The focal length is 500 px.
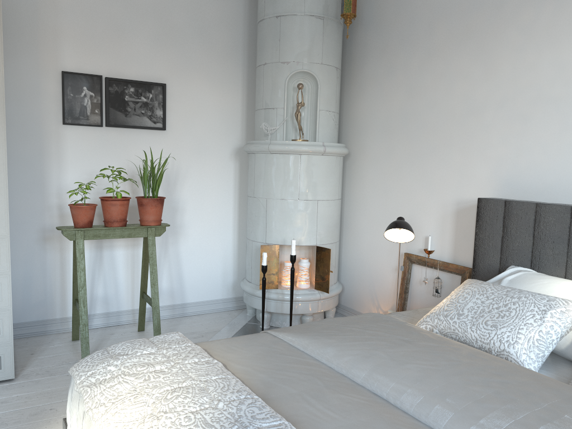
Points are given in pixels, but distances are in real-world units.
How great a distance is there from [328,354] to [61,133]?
2528 mm

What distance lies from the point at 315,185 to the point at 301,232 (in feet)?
1.11

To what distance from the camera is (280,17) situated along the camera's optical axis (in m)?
3.34

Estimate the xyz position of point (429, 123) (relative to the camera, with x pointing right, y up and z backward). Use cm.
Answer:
(90, 63, -311)

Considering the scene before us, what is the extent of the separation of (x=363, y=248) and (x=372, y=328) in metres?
1.88

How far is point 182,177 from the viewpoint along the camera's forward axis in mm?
3728

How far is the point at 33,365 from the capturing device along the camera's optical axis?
9.31 ft

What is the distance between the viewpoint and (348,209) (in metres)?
3.86

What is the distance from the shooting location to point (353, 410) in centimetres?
130

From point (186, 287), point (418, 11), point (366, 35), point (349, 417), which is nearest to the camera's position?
point (349, 417)

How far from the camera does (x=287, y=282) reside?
3.53 meters

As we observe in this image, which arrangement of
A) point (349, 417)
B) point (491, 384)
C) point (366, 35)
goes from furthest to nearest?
1. point (366, 35)
2. point (491, 384)
3. point (349, 417)

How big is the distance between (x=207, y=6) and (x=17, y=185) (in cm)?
185

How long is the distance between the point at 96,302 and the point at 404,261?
85.4 inches

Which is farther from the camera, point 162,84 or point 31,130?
point 162,84

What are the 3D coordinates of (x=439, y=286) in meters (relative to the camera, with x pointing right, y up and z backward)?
(0.96, -0.39, -3.09)

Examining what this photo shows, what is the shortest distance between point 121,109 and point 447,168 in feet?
7.25

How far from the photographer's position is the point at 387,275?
3495 mm

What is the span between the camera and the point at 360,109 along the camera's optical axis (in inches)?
145

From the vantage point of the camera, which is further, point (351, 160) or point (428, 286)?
point (351, 160)

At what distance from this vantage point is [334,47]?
344 cm

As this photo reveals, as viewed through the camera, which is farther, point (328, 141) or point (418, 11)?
point (328, 141)

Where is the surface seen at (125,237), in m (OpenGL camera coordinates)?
(-0.99, -0.08, -3.07)
